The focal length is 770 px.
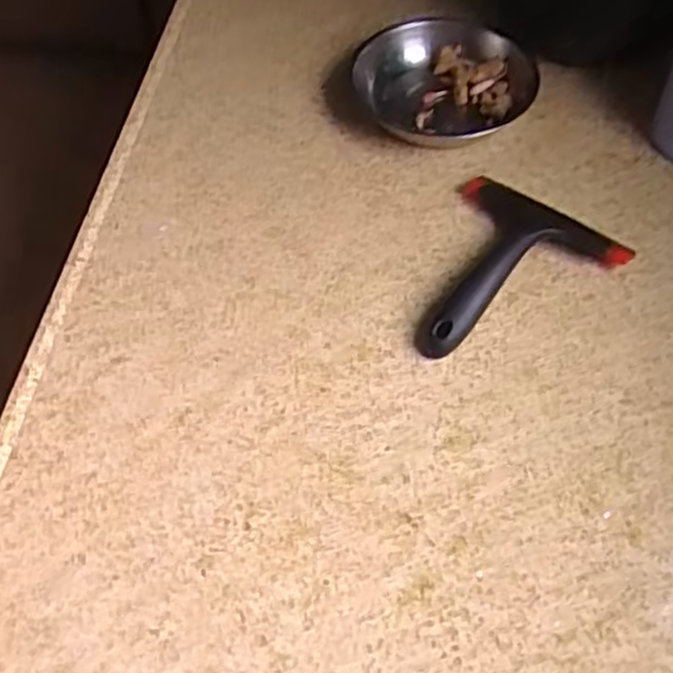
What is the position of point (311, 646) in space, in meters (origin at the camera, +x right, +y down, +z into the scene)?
(-0.014, 0.172, 0.437)

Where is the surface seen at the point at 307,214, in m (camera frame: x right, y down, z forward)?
(-0.023, -0.099, 0.622)

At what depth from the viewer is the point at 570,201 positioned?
0.616 metres

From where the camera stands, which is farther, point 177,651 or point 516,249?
point 516,249

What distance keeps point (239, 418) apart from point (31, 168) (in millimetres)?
1641

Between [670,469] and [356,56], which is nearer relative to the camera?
[670,469]

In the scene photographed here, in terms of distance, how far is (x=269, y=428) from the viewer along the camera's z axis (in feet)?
1.687

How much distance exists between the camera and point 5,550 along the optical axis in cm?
47.4

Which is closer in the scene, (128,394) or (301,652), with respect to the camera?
(301,652)

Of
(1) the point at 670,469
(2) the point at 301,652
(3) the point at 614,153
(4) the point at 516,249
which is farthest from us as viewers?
(3) the point at 614,153

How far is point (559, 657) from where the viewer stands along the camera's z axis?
1.407 ft

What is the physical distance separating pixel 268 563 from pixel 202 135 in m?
0.388

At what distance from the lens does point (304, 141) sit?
66.8 centimetres

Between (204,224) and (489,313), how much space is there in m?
0.236

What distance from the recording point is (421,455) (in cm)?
50.0

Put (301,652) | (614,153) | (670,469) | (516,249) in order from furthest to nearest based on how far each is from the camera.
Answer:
(614,153) → (516,249) → (670,469) → (301,652)

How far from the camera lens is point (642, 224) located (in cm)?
60.0

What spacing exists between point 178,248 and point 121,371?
116mm

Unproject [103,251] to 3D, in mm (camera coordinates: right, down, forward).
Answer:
(-185, -68, 612)

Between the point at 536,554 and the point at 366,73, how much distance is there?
0.438m

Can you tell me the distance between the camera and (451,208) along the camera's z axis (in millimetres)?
616

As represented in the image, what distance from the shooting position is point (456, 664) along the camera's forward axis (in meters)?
0.429

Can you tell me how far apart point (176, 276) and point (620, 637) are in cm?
38.4
